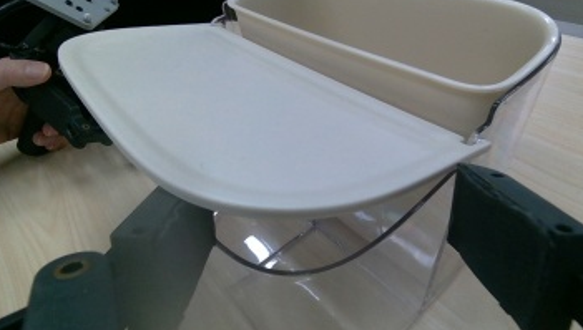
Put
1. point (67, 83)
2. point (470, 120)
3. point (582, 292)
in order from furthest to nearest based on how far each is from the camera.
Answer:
1. point (67, 83)
2. point (470, 120)
3. point (582, 292)

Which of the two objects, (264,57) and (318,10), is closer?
(264,57)

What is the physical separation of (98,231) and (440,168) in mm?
268

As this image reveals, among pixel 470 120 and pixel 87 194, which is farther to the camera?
pixel 87 194

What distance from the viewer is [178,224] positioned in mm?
76

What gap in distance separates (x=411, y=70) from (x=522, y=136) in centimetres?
22.4

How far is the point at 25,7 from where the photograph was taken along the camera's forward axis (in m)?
0.28

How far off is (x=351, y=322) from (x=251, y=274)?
0.227 feet

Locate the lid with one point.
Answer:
[256, 123]

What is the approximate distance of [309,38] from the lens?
0.515 feet

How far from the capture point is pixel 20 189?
32.8cm

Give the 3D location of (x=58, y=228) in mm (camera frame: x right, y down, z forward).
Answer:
(-180, 49, 284)

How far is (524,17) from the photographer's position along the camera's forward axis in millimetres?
145

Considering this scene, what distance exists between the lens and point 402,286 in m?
0.21

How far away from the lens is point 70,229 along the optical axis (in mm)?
282

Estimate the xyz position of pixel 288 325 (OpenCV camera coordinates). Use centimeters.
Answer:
(-0.2, 9.1, 20.3)

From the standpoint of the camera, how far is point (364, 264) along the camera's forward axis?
22.7cm

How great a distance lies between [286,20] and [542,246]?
0.653 ft

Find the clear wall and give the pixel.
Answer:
(341, 297)
